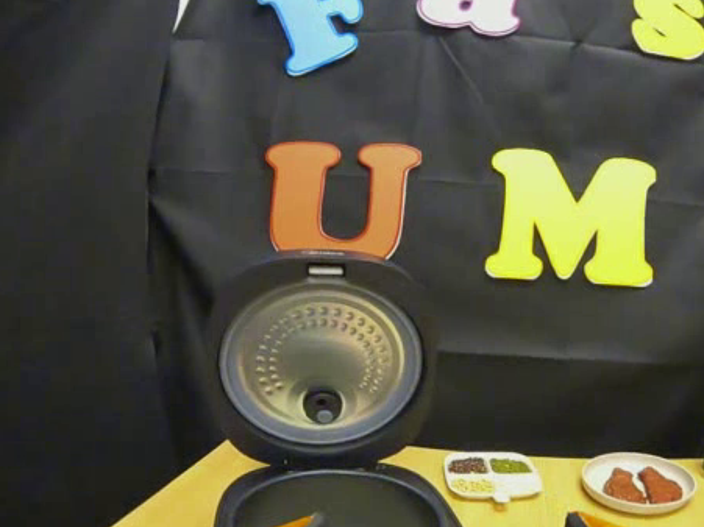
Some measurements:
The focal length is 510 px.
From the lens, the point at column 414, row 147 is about 100.1 cm away.
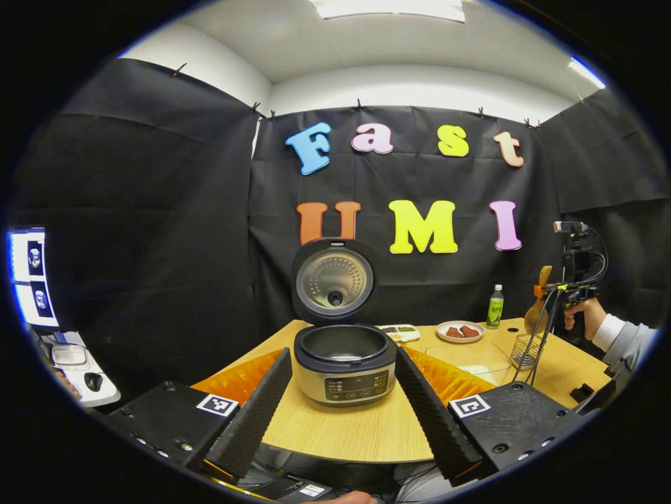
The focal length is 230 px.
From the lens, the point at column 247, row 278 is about 110.2 cm away.
